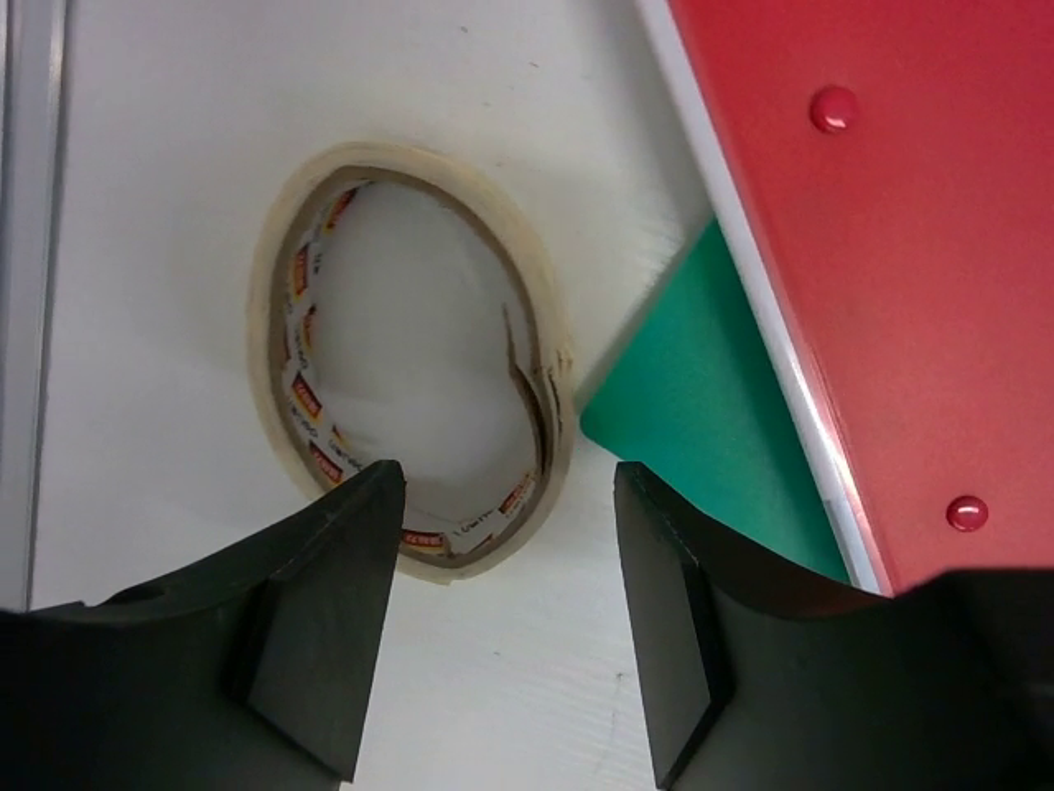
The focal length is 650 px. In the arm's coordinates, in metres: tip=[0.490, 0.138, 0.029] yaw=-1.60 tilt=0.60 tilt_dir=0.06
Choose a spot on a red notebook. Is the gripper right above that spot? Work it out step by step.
Red notebook: at (895, 188)
Going straight down, the gripper lands at: (513, 447)
Gap right in the image ≈ 0.074 m
Gap up in the image ≈ 0.062 m
Image right, in the arm's axes = (cos(yaw), sin(yaw)) = (cos(-1.60), sin(-1.60)) = (-0.029, -1.000)
Image up, in the arm's axes = (-sin(yaw), cos(yaw)) = (1.000, -0.029)
Move = gap right × image right + gap up × image up = 0.074 × (-0.029, -1.000) + 0.062 × (1.000, -0.029) = (0.060, -0.076) m
Target = tip + move = (0.490, 0.138) + (0.060, -0.076) = (0.550, 0.062) m
Length of the move = √(0.060² + (-0.076)²) = 0.097 m
Lined up (within 0.02 m)? 0.097 ≥ 0.02, so no
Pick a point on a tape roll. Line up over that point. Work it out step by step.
Tape roll: at (317, 198)
Going straight down, the gripper lands at: (513, 447)
Gap right in the image ≈ -0.042 m
Gap up in the image ≈ 0.062 m
Image right, in the arm's axes = (cos(yaw), sin(yaw)) = (cos(-1.60), sin(-1.60)) = (-0.029, -1.000)
Image up, in the arm's axes = (-sin(yaw), cos(yaw)) = (1.000, -0.029)
Move = gap right × image right + gap up × image up = -0.042 × (-0.029, -1.000) + 0.062 × (1.000, -0.029) = (0.063, 0.040) m
Target = tip + move = (0.490, 0.138) + (0.063, 0.040) = (0.553, 0.178) m
Length of the move = √(0.063² + 0.040²) = 0.075 m
Lined up already (within 0.02 m)? 0.075 ≥ 0.02, so no
